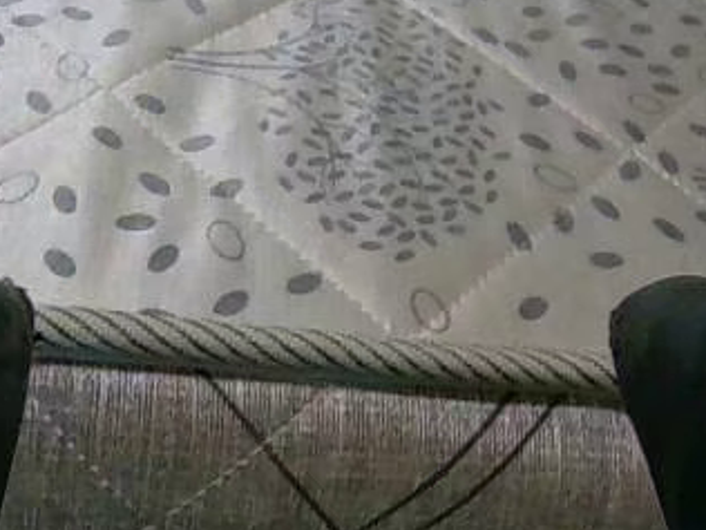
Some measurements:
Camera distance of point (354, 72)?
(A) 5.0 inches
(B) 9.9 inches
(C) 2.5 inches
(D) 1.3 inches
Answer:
(B)
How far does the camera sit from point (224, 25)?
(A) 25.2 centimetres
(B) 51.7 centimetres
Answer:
(A)
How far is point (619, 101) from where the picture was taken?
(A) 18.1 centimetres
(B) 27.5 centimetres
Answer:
(B)
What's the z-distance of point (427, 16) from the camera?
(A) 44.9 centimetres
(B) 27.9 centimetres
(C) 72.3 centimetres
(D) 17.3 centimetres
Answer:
(B)
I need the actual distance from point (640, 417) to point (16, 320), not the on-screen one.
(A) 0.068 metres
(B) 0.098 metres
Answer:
(A)
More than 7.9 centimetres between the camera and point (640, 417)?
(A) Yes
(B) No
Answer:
(A)
